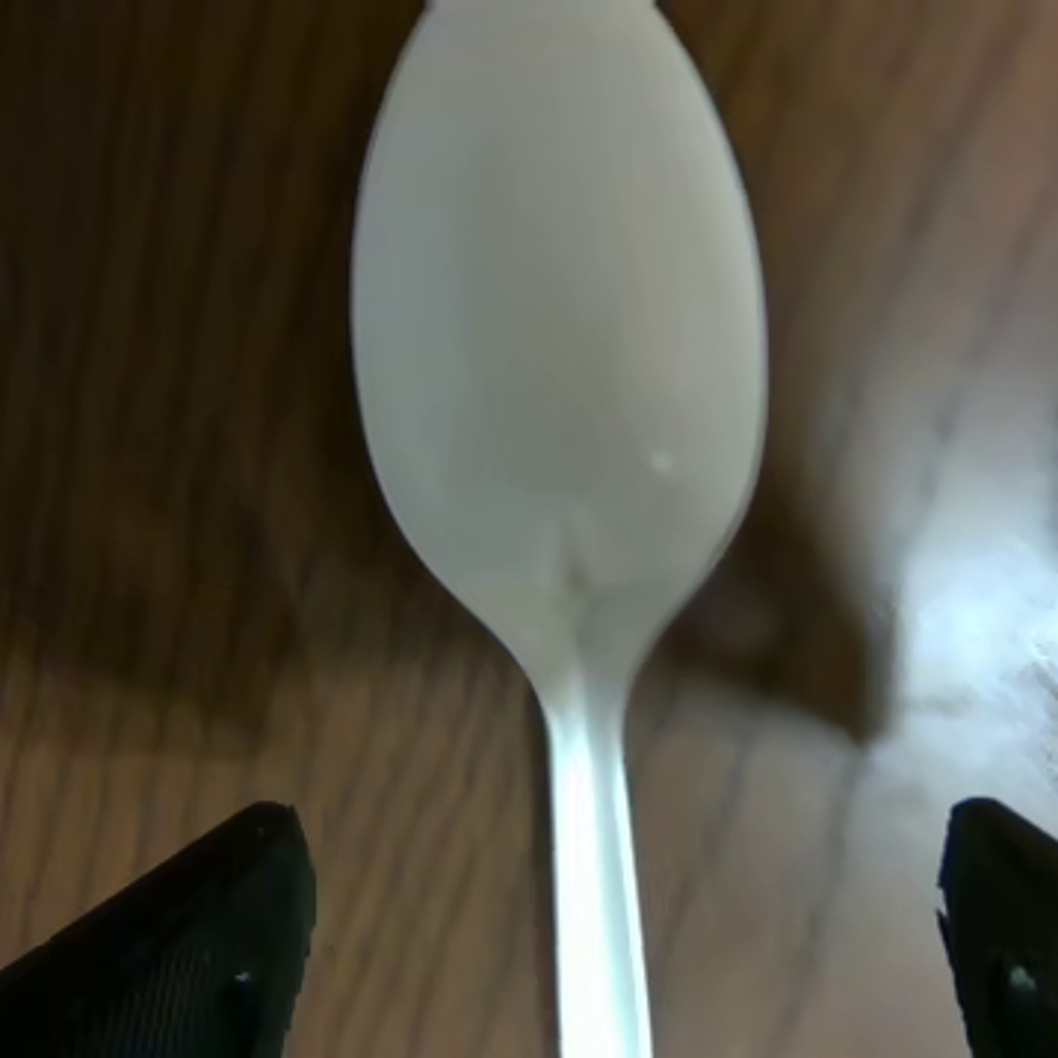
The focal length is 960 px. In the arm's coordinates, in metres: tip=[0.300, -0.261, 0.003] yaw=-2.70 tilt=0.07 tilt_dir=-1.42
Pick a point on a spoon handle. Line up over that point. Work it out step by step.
Spoon handle: pixel (595, 870)
Going straight down, the gripper lands at: (605, 795)
Gap right in the image ≈ -0.001 m
Gap up in the image ≈ -0.012 m
Image right, in the arm's axes = (cos(yaw), sin(yaw)) = (cos(-2.70), sin(-2.70)) = (-0.904, -0.427)
Image up, in the arm's axes = (-sin(yaw), cos(yaw)) = (0.427, -0.904)
Move = gap right × image right + gap up × image up = -0.001 × (-0.904, -0.427) + (-0.012) × (0.427, -0.904) = (-0.004, 0.011) m
New position = tip + move = (0.300, -0.261) + (-0.004, 0.011) = (0.296, -0.250) m
Distance to move = √((-0.004)² + 0.011²) = 0.012 m
Lined up before moving (within 0.02 m)? 0.012 < 0.02, so yes
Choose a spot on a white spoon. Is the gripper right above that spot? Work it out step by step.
White spoon: pixel (562, 367)
Going straight down, the gripper lands at: (605, 795)
Gap right in the image ≈ -0.004 m
Gap up in the image ≈ 0.048 m
Image right, in the arm's axes = (cos(yaw), sin(yaw)) = (cos(-2.70), sin(-2.70)) = (-0.904, -0.427)
Image up, in the arm's axes = (-sin(yaw), cos(yaw)) = (0.427, -0.904)
Move = gap right × image right + gap up × image up = -0.004 × (-0.904, -0.427) + 0.048 × (0.427, -0.904) = (0.024, -0.042) m
New position = tip + move = (0.300, -0.261) + (0.024, -0.042) = (0.324, -0.303) m
Distance to move = √(0.024² + (-0.042)²) = 0.048 m
Lined up (within 0.02 m)? 0.048 ≥ 0.02, so no
